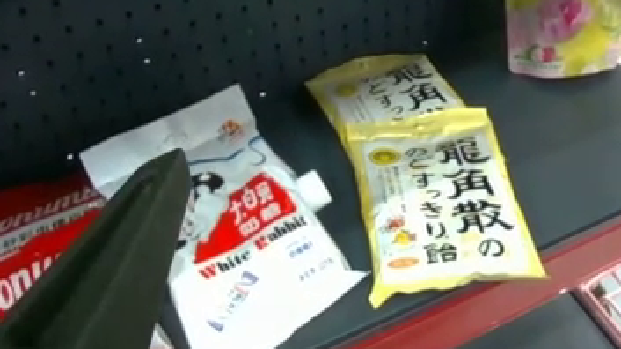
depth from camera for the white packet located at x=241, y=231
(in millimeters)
Approx. 435 millimeters.
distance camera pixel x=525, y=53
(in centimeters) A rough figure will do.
Approx. 58 centimeters.
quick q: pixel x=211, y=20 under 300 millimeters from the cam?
No.
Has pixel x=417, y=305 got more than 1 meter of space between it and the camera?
No.
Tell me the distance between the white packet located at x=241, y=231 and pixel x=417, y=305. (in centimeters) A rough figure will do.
Approx. 14 centimeters.
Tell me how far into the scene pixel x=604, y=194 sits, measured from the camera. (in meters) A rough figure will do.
Approx. 0.47 meters.
